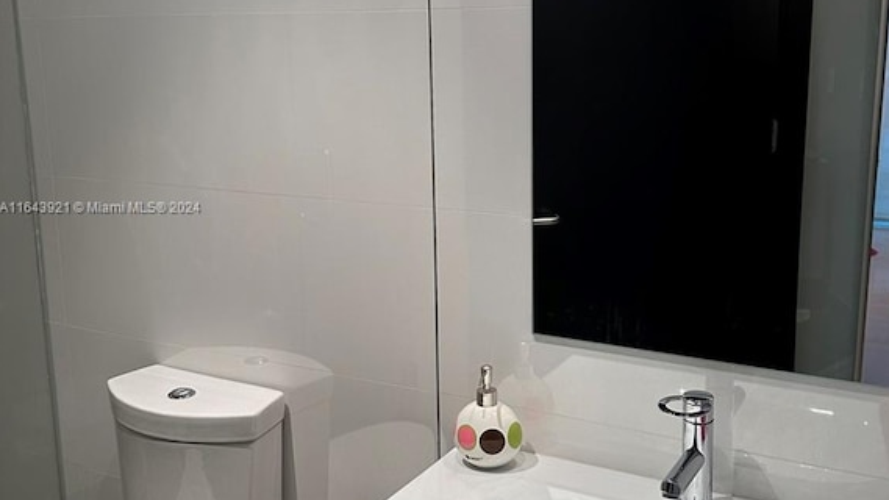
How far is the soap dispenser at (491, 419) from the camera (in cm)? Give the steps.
Edge pixels: (487, 364), (487, 470)
Physical span ≈ 15.6 cm
Span in pixels = 470 - 364 = 106 px
Focal length ≈ 960 px
Distance from the camera = focal length × physical span / span in pixels = 960 × 15.6 / 106 = 141.3 cm
